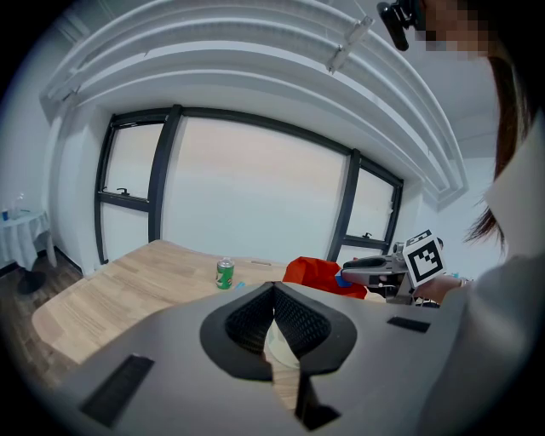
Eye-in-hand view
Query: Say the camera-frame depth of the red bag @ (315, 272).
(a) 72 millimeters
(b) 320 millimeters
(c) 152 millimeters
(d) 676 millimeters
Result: (b) 320 millimeters
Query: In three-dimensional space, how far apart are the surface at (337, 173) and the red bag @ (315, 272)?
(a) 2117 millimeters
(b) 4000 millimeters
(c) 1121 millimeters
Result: (c) 1121 millimeters
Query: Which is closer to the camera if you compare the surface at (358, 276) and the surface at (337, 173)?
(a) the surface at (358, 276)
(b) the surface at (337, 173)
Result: (a) the surface at (358, 276)
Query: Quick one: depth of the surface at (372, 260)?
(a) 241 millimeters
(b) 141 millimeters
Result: (a) 241 millimeters
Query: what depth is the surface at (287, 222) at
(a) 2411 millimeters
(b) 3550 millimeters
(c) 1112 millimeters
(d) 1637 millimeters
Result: (c) 1112 millimeters
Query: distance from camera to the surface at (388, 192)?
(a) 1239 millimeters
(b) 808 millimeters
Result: (a) 1239 millimeters
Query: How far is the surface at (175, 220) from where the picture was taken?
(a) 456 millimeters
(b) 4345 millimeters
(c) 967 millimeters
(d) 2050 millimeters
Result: (c) 967 millimeters
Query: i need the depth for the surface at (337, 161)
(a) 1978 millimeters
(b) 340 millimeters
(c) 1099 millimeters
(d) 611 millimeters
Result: (c) 1099 millimeters
